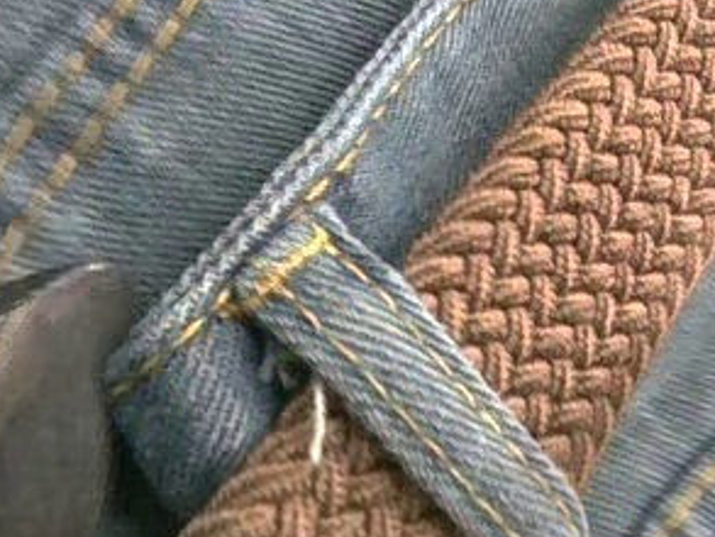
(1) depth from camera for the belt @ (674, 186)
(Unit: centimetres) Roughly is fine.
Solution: approx. 10 centimetres
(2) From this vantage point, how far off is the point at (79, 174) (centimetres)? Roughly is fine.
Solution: approx. 10 centimetres
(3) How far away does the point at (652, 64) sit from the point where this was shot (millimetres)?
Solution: approx. 103 millimetres
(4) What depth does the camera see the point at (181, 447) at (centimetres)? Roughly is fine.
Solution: approx. 9 centimetres
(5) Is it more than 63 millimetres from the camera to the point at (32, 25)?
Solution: yes
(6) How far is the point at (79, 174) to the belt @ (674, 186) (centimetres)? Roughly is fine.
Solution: approx. 6 centimetres
